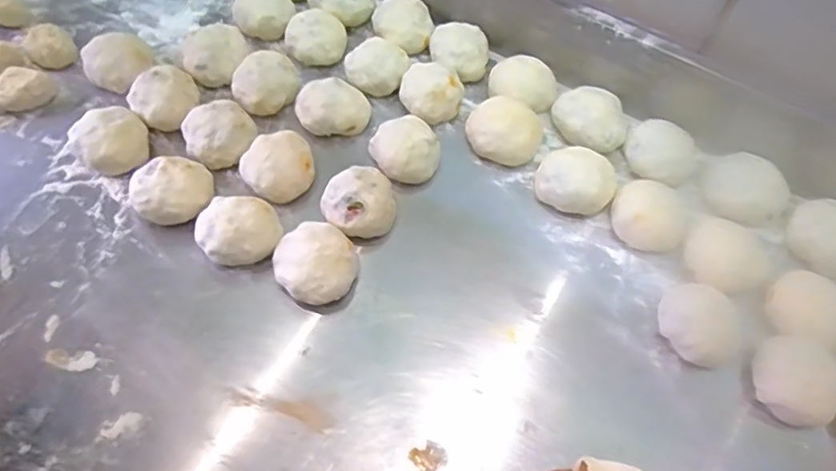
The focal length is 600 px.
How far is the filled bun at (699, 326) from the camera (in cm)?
56.3
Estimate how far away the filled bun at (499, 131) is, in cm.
66.2
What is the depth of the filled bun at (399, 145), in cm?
64.2
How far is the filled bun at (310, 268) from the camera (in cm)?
56.2
